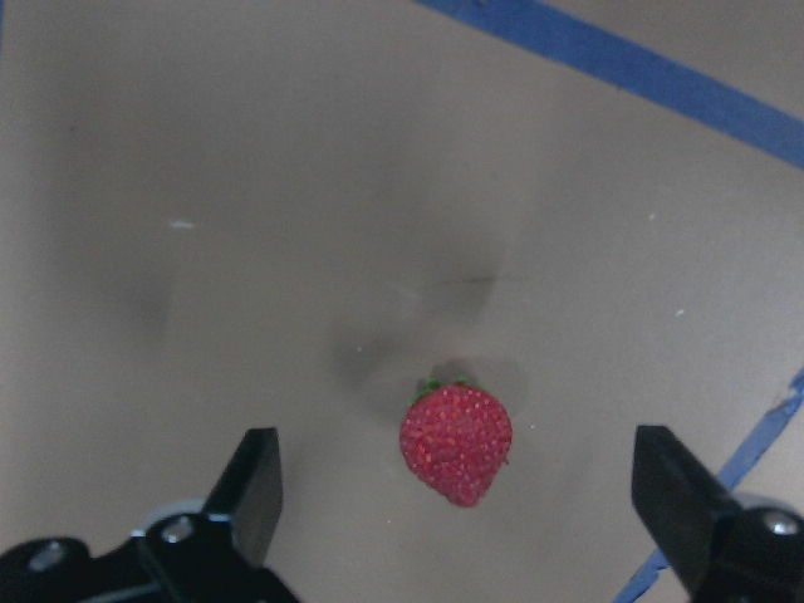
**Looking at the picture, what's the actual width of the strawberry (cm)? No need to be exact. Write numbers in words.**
Three centimetres.

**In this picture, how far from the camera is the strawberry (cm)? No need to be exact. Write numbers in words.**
Fifteen centimetres.

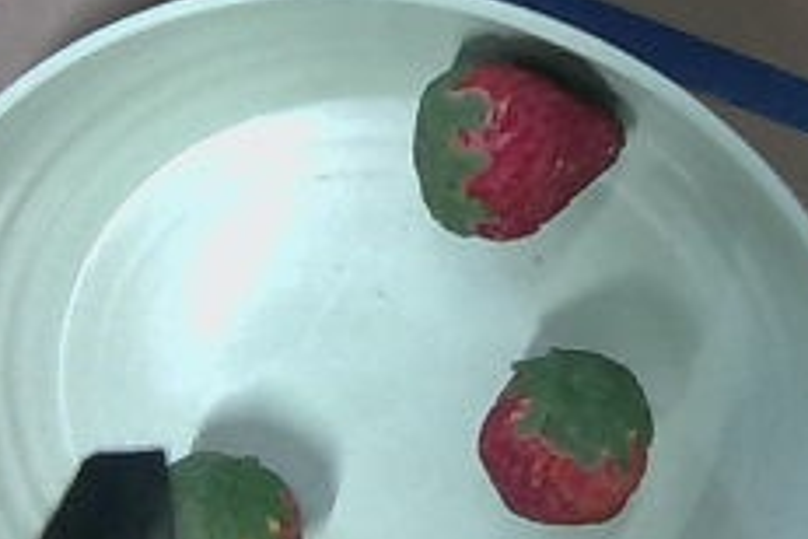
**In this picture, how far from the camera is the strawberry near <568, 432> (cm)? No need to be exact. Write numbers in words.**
Twenty-nine centimetres.

